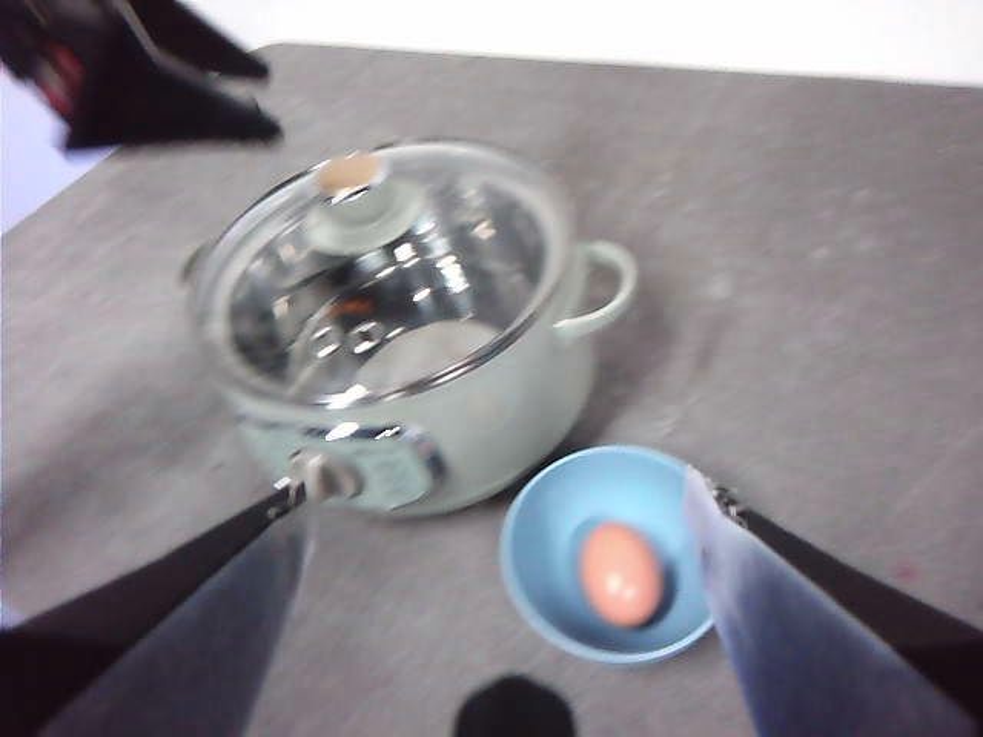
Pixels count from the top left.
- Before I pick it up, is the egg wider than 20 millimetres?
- yes
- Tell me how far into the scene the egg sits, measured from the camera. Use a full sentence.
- The camera is separated from the egg by 369 millimetres.
